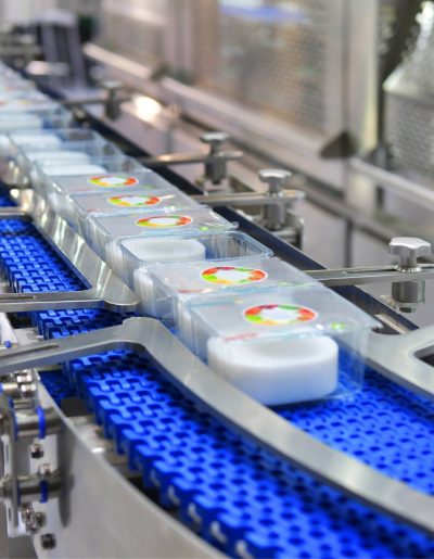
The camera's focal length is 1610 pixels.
real length of the white product block located at <278, 367>: 0.1 m
measured depth of the product lid located at <279, 313>: 1.2 m
the white product block located at <278, 367> range from camera: 1.2 m
the clear plastic packaging located at <282, 342> distance from viewpoint: 1.2 m
the metal clamp located at <266, 201> z distance from camera: 1.7 m
